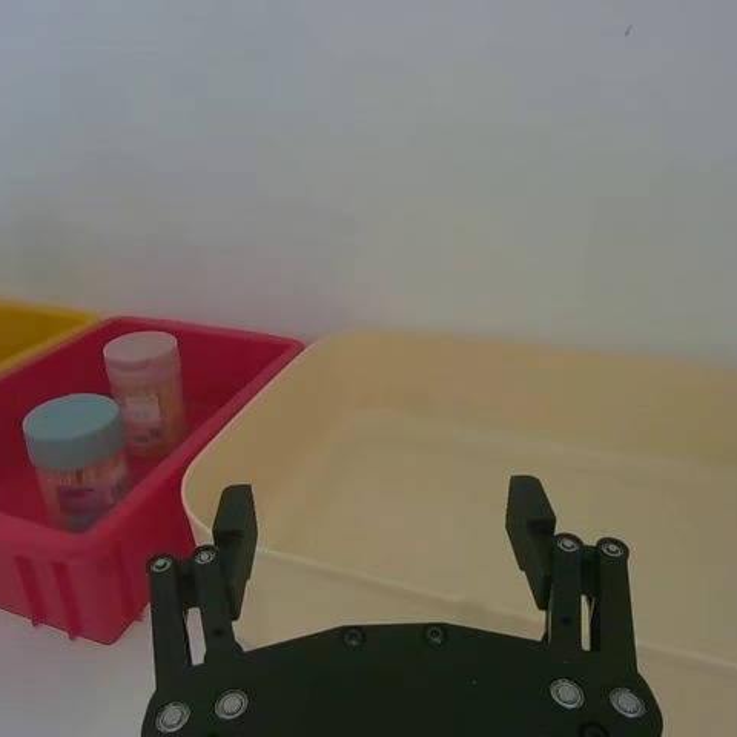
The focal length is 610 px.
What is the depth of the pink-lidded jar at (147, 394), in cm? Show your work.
Real size ≈ 8.8 cm
Endpoints: (137, 332), (158, 454)
Size in the image = √((158 − 137)² + (454 − 332)²) = 124 px
Depth = focal length × real size / size in the image = 610 × 8.8 / 124 = 43.3 cm
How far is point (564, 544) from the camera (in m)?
0.148
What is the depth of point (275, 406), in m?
0.383
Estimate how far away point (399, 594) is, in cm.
21.1
